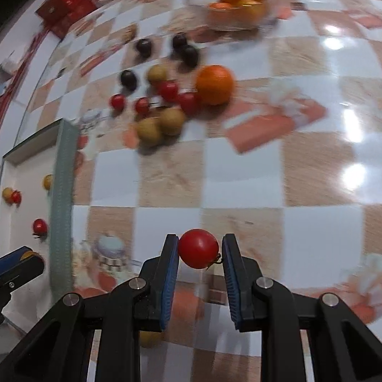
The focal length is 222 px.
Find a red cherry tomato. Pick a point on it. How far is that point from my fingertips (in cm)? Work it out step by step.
Where the fingertips would meet: at (201, 247), depth ≈ 12.9 cm
Red cherry tomato: at (198, 248), depth ≈ 11.6 cm
Forward = object depth - fingertip depth = 11.6 - 12.9 = -1.3 cm
Right of the fingertips ≈ -0.1 cm
Down from the fingertips ≈ -0.3 cm
Distance = √(forward² + right² + down²) = √((-1.3)² + (-0.1)² + (-0.3)²) = 1.3 cm
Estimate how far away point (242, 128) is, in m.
0.189
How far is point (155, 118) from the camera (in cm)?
20.2
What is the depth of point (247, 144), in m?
0.184
